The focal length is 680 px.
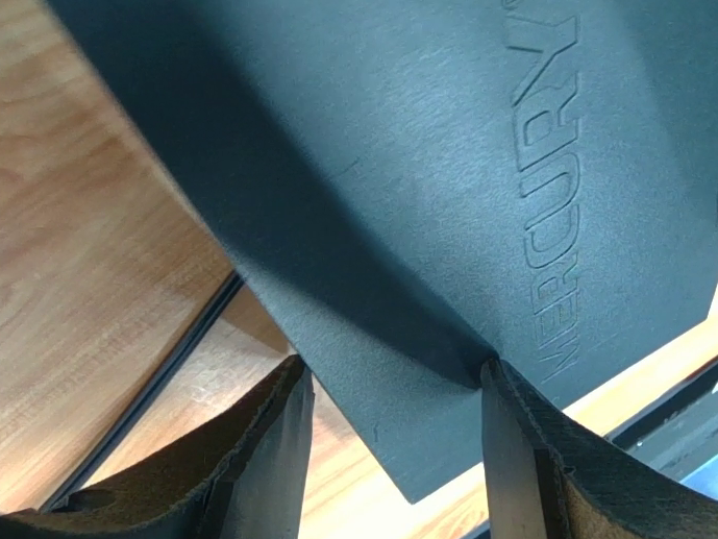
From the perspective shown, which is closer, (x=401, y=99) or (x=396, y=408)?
(x=401, y=99)

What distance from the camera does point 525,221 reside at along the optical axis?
4.50 inches

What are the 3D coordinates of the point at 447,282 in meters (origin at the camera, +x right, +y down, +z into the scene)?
(0.015, 0.002, 0.116)

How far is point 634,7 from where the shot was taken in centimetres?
9.2

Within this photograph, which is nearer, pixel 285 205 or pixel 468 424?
pixel 285 205

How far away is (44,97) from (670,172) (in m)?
0.106

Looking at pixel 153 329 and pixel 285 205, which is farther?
pixel 153 329

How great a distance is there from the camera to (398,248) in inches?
4.09

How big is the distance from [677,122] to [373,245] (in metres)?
0.059

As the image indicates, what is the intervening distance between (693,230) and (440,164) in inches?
3.15

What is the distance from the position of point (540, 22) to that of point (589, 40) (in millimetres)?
10

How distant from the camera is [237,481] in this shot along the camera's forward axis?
79 mm

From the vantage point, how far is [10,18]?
0.083m

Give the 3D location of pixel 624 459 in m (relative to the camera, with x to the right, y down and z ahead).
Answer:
(0.036, 0.025, 0.088)

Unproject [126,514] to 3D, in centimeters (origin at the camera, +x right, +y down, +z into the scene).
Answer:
(-2.2, 2.3, 6.5)

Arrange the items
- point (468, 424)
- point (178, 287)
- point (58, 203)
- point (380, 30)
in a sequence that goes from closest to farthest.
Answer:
point (380, 30) < point (58, 203) < point (178, 287) < point (468, 424)

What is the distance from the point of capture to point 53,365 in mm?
124

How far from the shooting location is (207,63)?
71 mm

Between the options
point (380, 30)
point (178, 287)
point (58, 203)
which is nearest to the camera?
point (380, 30)

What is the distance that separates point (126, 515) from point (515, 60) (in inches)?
2.78

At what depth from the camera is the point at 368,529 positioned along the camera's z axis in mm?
248

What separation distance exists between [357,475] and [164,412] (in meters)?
0.085

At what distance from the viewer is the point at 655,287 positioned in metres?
0.156
